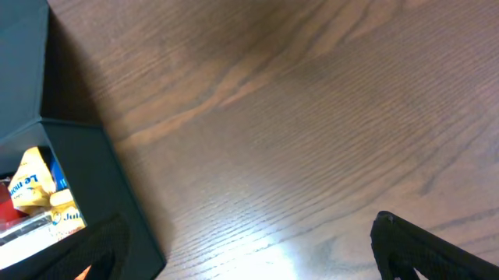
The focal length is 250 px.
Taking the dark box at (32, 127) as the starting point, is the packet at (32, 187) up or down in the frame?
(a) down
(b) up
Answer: (a)
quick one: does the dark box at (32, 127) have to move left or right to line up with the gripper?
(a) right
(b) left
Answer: (a)
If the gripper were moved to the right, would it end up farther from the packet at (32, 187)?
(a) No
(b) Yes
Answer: (b)
